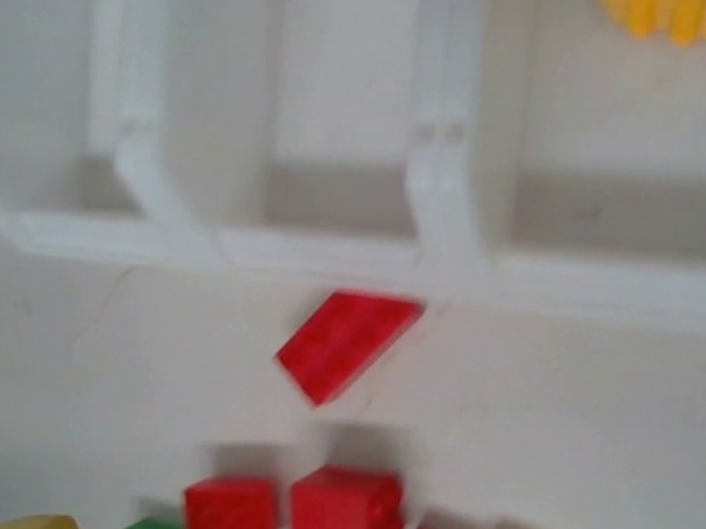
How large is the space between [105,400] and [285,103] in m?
0.19

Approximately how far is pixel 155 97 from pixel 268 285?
0.10 metres

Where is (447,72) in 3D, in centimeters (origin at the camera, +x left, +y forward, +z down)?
(-2.9, 20.6, -5.9)

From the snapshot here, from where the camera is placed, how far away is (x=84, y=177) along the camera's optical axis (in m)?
0.38

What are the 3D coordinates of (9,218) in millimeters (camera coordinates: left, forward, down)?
(172, 342, -22)

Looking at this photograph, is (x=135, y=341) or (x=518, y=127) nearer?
(x=518, y=127)

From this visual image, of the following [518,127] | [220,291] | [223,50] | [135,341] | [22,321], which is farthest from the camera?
[22,321]

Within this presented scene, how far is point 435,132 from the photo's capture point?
0.682 feet

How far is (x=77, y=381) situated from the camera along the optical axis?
15.00 inches

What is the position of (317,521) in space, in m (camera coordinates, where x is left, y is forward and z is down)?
(0.016, 0.277, 0.112)

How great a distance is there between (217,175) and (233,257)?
3.5 cm

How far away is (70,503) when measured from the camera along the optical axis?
1.259 ft

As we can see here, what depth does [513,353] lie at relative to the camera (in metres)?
0.27

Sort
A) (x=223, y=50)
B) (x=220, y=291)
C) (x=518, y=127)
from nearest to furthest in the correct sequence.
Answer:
(x=518, y=127) < (x=223, y=50) < (x=220, y=291)

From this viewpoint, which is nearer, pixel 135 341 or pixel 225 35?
pixel 225 35

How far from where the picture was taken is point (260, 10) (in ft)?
1.01

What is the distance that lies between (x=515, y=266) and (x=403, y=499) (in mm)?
129

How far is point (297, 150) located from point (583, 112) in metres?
0.13

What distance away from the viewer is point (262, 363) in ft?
1.07

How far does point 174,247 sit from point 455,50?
6.33 inches

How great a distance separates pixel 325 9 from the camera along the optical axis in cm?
31.0

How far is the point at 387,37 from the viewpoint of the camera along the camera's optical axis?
0.976ft

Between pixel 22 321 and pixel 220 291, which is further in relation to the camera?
pixel 22 321
